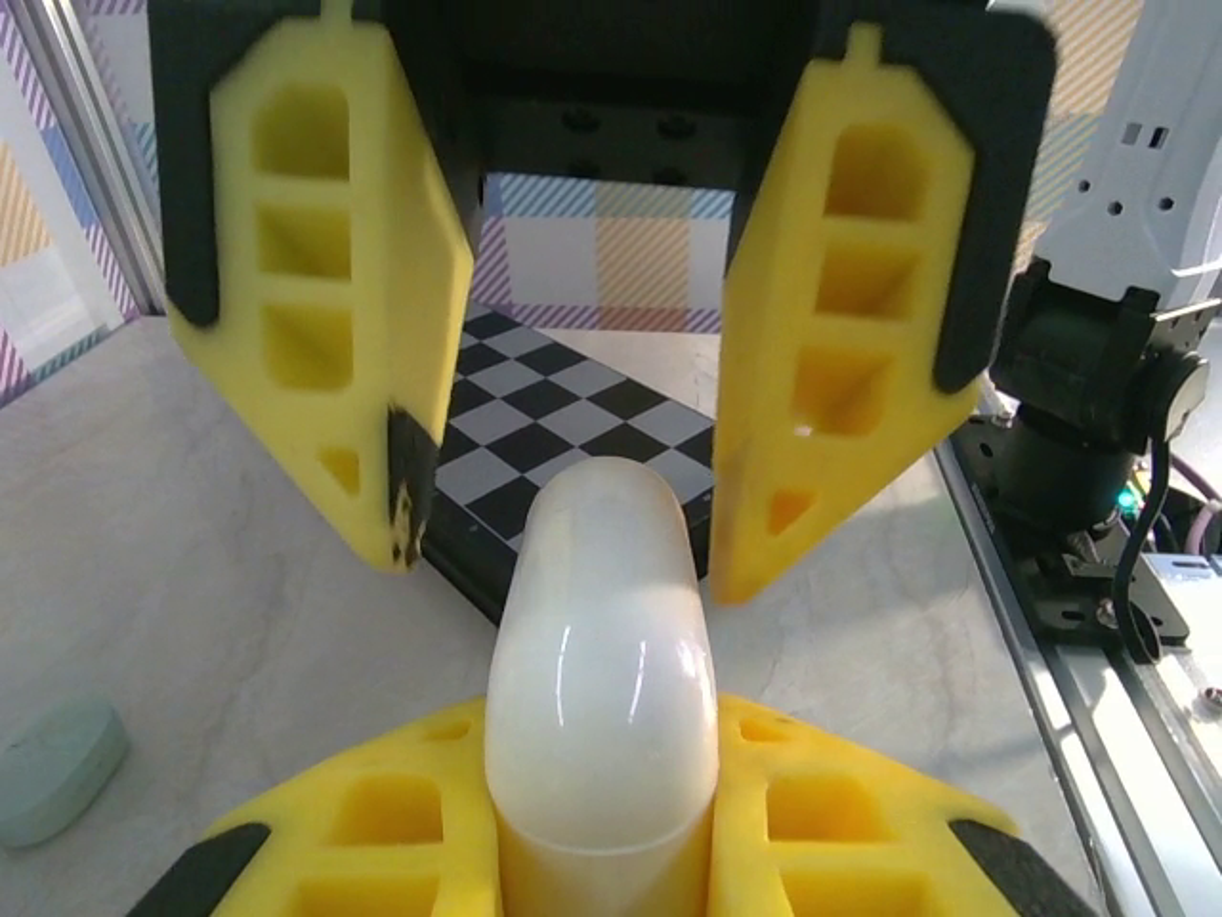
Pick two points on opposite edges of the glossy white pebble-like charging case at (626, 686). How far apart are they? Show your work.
True size ≈ 2.0 cm
Opposite edges: (487, 686), (715, 686)
Apparent size = 715 - 487 = 228 px
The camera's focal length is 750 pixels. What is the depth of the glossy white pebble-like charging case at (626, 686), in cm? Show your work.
Distance = focal length * true size / apparent size = 750 * 2.0 / 228 = 6.6 cm
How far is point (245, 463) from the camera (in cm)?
51.4
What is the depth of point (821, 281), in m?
0.084
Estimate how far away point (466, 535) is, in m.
0.382
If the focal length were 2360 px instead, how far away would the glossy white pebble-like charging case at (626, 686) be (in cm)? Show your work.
Distance = focal length * true size / apparent size = 2360 * 2.0 / 228 = 20.7 cm
